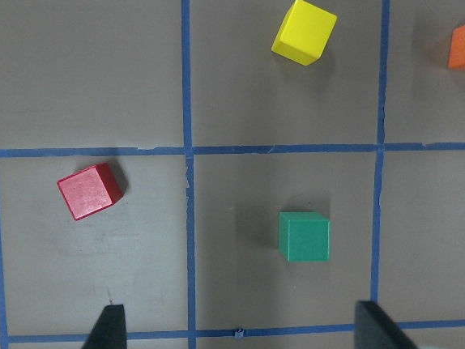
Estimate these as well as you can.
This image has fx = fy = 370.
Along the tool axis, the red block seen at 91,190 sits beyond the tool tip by 25.9 cm.
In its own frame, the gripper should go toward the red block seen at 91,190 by 14.2 cm left and 1.4 cm up.
